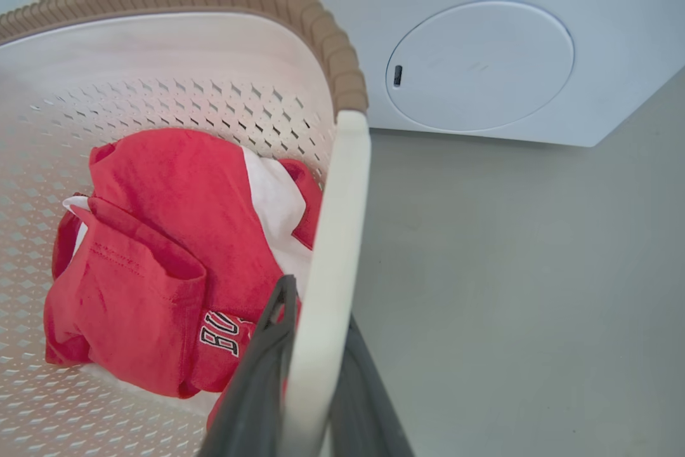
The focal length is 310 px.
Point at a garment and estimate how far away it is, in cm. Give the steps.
Pixel: (158, 296)
Edges: (143, 388), (215, 138)
Span in pixels = √((215 − 143)² + (388 − 138)²) = 260 px
Physical span ≈ 15.4 cm
Depth = focal length × physical span / span in pixels = 310 × 15.4 / 260 = 18.4 cm
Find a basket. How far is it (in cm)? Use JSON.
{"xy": [79, 72], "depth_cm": 17.7}
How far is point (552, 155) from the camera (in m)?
0.21
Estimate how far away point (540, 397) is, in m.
0.19
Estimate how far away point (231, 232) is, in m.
0.18
